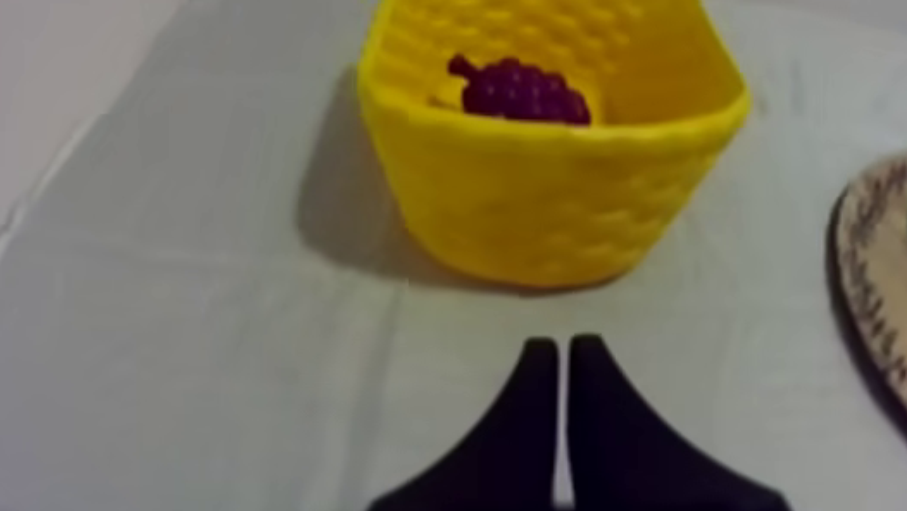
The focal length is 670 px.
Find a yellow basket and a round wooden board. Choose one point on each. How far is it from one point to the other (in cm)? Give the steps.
Yellow basket: pixel (540, 202), depth: about 30.2 cm
Round wooden board: pixel (894, 283), depth: about 38.3 cm
Difference in the image plane: about 22.9 cm
Depth difference = 38.3 - 30.2 = 8.1 cm
Distance = sqrt(difference in the image plane^2 + depth difference^2) = sqrt(22.9^2 + 8.1^2) = 24.3 cm
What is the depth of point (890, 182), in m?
0.454
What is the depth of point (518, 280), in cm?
35.1
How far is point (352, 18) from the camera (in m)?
0.554
